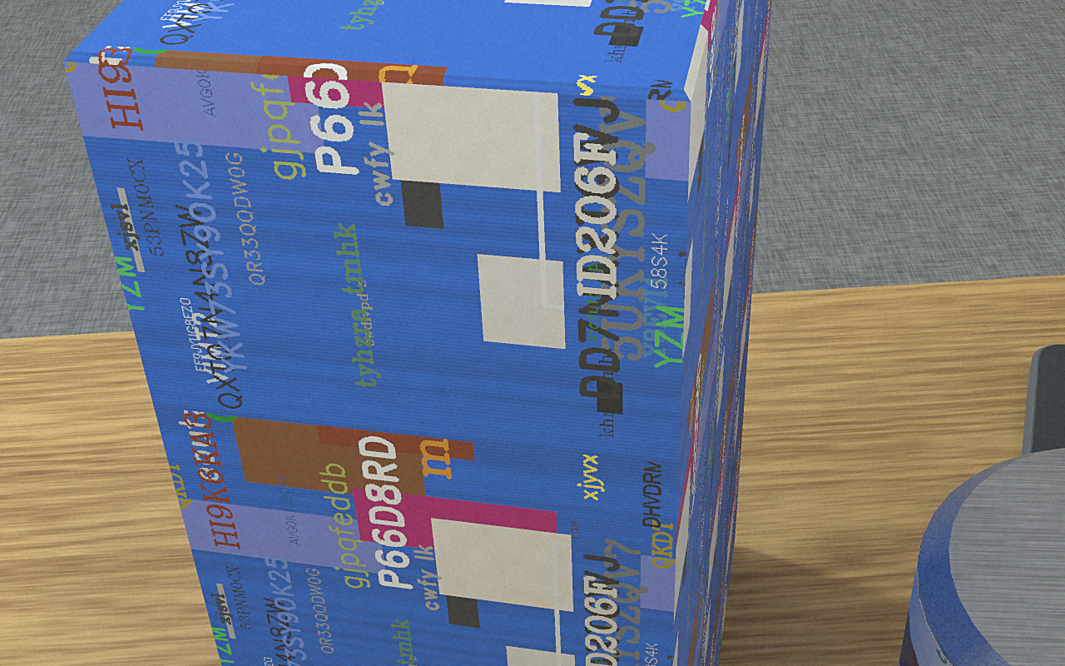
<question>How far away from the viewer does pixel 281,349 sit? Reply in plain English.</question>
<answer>The camera sees pixel 281,349 at a depth of 162 millimetres.</answer>
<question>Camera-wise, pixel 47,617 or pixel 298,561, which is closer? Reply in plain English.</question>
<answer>The nearer to the camera, of pixel 47,617 and pixel 298,561, is pixel 298,561.</answer>
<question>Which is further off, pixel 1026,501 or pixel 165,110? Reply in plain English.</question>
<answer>Of the pair pixel 1026,501 and pixel 165,110, the one farther out is pixel 1026,501.</answer>
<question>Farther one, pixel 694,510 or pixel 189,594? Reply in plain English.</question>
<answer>Depth comparison of pixel 694,510 and pixel 189,594: the farther is pixel 189,594.</answer>
